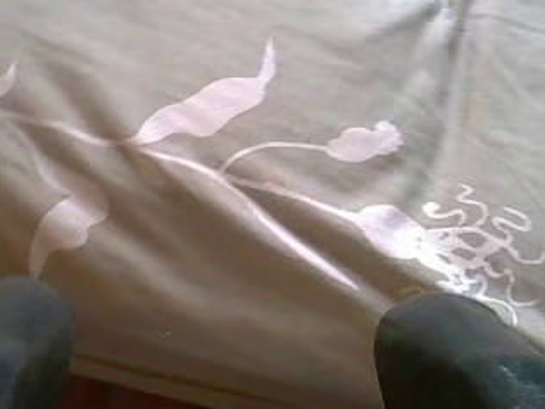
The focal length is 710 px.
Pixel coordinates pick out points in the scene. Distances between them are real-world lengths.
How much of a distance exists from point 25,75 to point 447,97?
0.17m

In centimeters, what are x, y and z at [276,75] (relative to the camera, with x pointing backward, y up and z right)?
(-28.9, 5.1, 0.0)

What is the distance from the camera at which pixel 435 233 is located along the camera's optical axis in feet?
0.92

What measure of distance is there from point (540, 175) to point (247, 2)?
13.5 centimetres

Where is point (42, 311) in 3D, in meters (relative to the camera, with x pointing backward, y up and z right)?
(-0.083, -0.013, -0.029)

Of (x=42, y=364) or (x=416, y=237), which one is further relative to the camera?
(x=416, y=237)

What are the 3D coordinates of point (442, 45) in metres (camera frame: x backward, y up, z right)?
(-0.304, 0.063, 0.067)

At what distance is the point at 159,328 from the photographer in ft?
0.96

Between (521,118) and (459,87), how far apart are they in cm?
2.7

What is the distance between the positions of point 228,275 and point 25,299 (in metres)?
0.20

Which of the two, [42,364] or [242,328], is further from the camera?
[242,328]

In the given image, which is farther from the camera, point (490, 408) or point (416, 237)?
point (416, 237)

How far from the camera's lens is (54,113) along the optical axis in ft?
0.90

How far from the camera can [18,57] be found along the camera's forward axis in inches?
10.89

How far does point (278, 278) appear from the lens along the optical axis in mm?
278

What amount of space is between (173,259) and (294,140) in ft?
0.22

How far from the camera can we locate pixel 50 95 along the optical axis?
27.4 centimetres

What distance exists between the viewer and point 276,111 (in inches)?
11.19

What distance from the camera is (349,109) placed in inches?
11.38

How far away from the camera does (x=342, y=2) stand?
0.994 feet

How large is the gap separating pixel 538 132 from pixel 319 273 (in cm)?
10.4
